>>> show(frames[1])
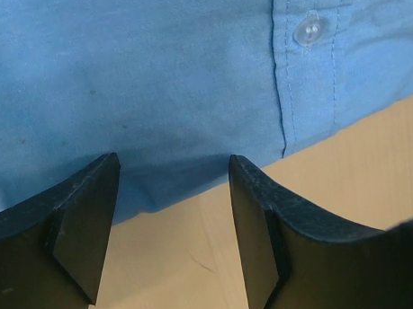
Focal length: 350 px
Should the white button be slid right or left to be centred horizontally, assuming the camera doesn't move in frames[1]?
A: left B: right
A
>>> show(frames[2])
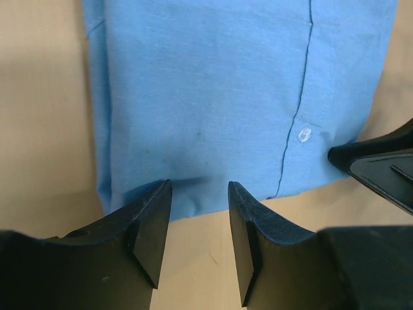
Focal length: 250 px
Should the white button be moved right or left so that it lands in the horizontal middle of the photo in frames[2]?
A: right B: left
B
